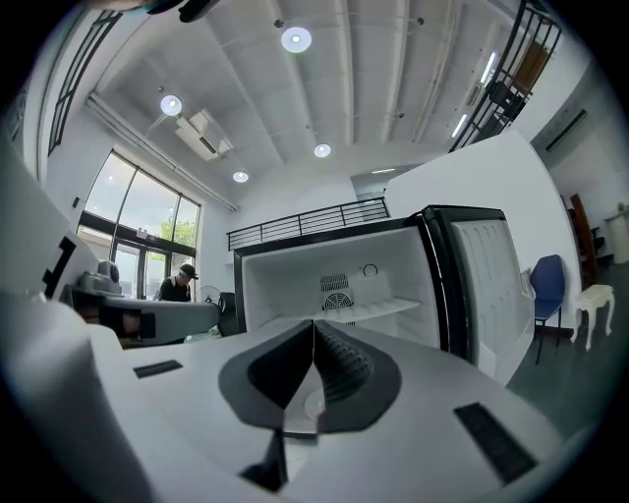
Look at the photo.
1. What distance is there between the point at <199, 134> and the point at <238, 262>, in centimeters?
Approximately 495.3 centimeters.
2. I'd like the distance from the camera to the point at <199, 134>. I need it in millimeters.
The point at <199, 134> sits about 2772 millimeters away.
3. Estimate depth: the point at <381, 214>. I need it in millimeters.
4285 millimeters.
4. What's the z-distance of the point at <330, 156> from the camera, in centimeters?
Roughly 494.5 centimeters from the viewpoint.
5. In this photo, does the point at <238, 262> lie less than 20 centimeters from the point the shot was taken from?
no
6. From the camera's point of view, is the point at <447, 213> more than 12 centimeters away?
yes
